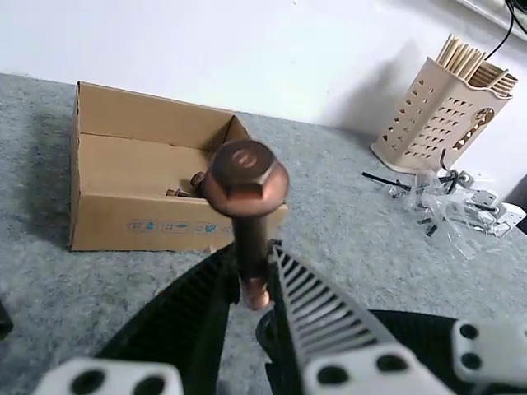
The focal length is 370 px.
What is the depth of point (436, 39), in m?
0.584
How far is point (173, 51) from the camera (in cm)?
43.0
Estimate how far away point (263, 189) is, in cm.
8.9
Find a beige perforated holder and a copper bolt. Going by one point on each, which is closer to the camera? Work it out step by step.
Beige perforated holder: pixel (445, 115), depth ≈ 53.2 cm
Copper bolt: pixel (245, 176), depth ≈ 8.9 cm
Depths: 8.9 < 53.2
Closer to the camera: copper bolt
